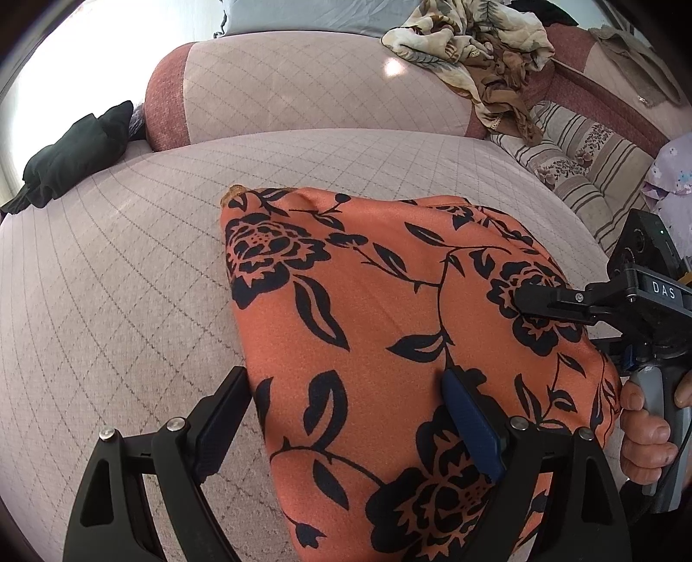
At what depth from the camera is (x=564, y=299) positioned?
0.11 metres

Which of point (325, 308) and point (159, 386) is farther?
point (159, 386)

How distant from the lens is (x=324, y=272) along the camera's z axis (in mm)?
125

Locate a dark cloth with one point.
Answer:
(73, 160)

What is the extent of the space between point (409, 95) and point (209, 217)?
0.49 m

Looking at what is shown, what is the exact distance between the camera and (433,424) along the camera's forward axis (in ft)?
0.30

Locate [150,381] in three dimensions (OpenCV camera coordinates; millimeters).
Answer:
(-126, 55, 134)

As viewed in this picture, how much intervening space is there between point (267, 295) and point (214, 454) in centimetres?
7.0

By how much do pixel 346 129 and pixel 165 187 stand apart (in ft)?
1.13

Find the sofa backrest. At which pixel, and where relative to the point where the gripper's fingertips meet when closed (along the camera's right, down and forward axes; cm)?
(311,86), offset (-6.0, -42.6, 24.6)

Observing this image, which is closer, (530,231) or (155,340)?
(155,340)

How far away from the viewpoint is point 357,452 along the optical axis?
82mm

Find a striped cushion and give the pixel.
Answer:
(592, 173)

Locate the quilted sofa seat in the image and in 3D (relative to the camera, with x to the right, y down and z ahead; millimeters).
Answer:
[129, 268], at (-194, -27, 183)

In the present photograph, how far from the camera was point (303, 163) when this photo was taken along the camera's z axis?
1.009 feet

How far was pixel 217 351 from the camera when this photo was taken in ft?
0.51

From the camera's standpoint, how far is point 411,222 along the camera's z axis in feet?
0.60

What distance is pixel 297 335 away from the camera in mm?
102

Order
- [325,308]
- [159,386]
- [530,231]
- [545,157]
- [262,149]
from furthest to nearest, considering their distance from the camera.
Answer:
[545,157] > [262,149] > [530,231] > [159,386] > [325,308]

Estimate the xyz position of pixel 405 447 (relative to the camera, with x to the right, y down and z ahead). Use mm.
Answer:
(22, 54, 84)

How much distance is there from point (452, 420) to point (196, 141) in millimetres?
547
